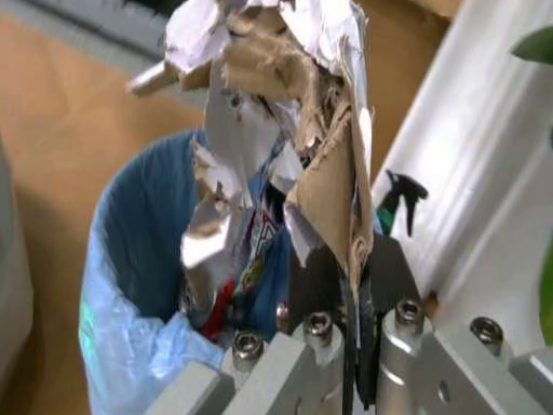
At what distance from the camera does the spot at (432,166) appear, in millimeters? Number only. 691
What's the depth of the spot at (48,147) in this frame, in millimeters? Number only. 749
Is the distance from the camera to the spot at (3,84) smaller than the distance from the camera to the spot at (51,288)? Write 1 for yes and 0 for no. 0
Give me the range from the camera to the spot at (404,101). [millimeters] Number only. 859
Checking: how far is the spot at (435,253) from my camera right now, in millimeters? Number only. 708
